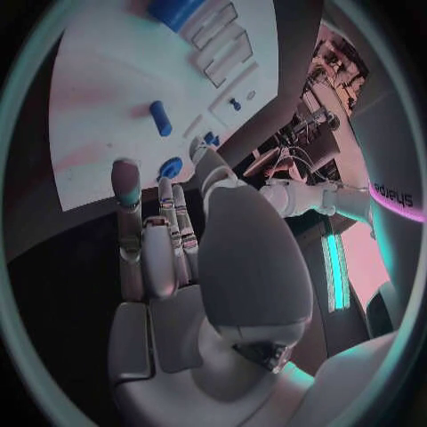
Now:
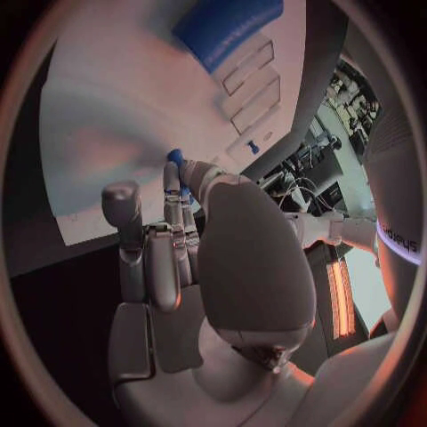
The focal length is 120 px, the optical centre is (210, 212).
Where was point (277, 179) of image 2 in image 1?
[273, 155]
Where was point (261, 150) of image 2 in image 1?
[248, 112]
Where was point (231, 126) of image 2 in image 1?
[208, 81]
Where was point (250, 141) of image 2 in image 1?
[232, 99]
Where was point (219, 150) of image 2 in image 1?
[202, 108]
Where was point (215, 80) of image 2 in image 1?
[186, 40]
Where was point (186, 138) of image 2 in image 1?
[168, 93]
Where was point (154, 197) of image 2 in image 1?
[145, 157]
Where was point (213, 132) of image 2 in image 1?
[193, 87]
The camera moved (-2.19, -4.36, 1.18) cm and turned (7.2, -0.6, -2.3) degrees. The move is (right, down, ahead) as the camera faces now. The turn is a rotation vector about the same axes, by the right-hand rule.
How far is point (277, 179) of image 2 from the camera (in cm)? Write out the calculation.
Same point in image 1: (273, 155)
Lens distortion: too large to triangulate
Depth: about 158.3 cm
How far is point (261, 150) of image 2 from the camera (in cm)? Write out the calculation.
Same point in image 1: (248, 112)
Lens distortion: too large to triangulate
Depth: about 27.5 cm
